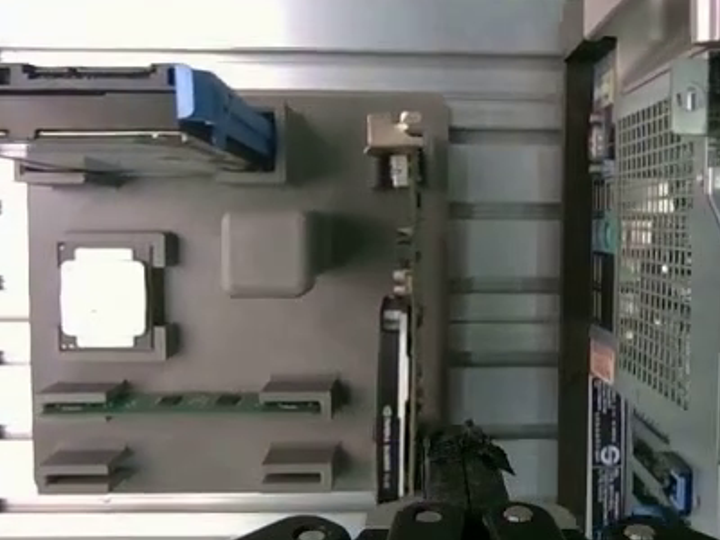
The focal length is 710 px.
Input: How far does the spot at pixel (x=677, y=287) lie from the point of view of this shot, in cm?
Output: That's 24.4 cm.
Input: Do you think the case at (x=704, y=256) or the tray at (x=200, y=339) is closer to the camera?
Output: The case is nearer.
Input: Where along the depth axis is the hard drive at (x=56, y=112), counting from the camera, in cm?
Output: The camera is 22.8 cm from the hard drive at (x=56, y=112).
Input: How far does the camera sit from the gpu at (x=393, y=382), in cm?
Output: 30.3 cm from the camera.
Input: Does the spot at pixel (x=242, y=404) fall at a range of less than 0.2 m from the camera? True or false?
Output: False.
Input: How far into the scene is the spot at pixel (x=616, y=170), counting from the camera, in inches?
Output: That's 12.4 in.
